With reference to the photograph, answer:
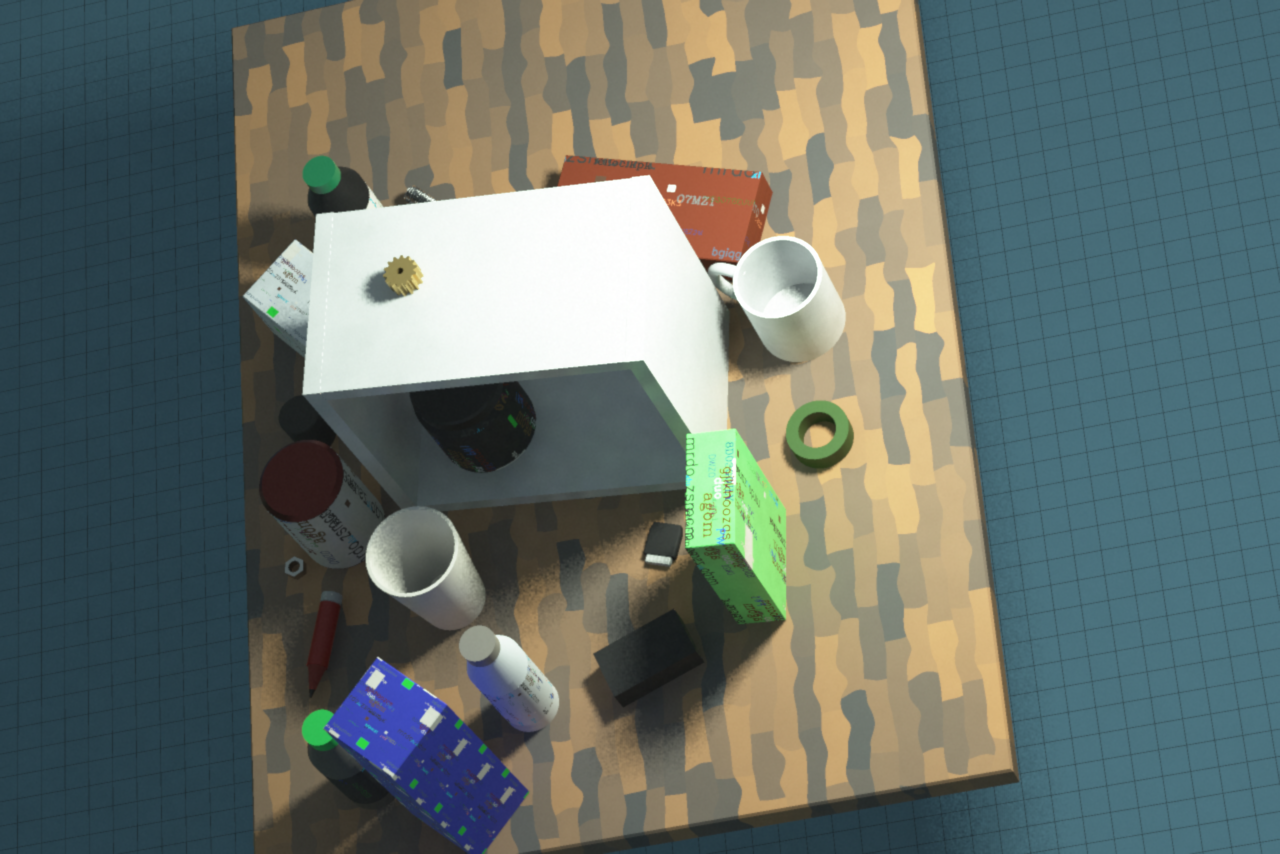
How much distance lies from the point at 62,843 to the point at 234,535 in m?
0.396

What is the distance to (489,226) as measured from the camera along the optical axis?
9.323ft

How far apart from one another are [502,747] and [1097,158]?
133.4 cm

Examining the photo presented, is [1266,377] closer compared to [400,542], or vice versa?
[400,542]

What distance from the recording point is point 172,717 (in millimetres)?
4000

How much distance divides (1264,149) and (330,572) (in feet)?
4.444

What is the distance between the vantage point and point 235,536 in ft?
13.369

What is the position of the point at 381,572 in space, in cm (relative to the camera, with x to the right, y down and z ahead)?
(-21.1, 11.8, 292.2)

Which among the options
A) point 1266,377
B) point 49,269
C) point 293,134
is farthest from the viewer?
point 49,269

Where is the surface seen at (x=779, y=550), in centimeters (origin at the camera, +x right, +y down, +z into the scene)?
(11.3, 10.0, 289.8)

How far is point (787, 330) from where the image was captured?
293.7 centimetres

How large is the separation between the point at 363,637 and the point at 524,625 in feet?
0.464

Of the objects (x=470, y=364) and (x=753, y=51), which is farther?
(x=753, y=51)

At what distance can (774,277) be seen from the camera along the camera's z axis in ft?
9.833

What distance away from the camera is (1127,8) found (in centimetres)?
403.1

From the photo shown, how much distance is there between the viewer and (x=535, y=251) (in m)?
2.820

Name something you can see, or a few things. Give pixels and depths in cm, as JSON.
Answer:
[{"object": "box", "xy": [426, 758], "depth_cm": 273.3}]

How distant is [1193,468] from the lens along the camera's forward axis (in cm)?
377.6
